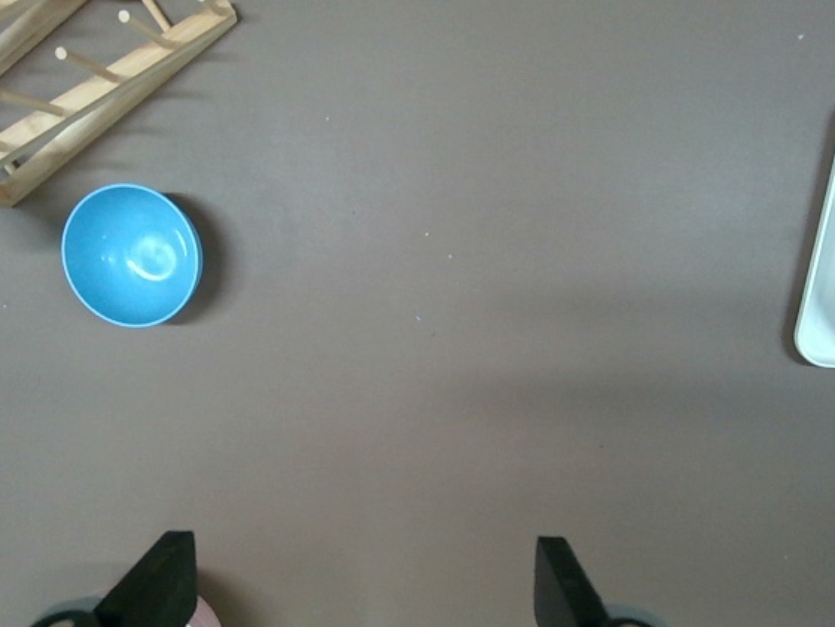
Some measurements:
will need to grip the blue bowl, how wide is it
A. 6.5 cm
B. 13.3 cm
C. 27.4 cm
B
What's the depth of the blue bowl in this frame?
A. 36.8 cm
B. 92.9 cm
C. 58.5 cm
C
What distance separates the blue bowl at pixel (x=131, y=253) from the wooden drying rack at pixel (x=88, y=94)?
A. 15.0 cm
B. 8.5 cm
A
